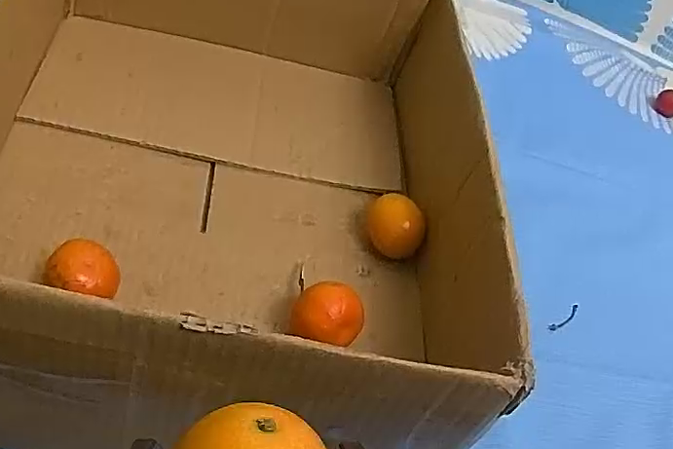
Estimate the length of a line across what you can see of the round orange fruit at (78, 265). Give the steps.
Actual size ≈ 3.7 cm
Opposite edges: (47, 258), (119, 274)
Size in the image = sqrt((119 - 47)^2 + (274 - 258)^2) = 74 px
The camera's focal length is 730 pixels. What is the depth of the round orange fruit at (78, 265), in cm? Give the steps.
Depth = focal length * actual size / size in the image = 730 * 3.7 / 74 = 36.5 cm
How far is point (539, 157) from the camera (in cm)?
59.3
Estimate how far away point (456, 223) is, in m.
0.40
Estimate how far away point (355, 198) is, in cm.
47.6
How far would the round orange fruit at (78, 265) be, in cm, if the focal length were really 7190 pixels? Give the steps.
Depth = focal length * actual size / size in the image = 7190 * 3.7 / 74 = 359.5 cm
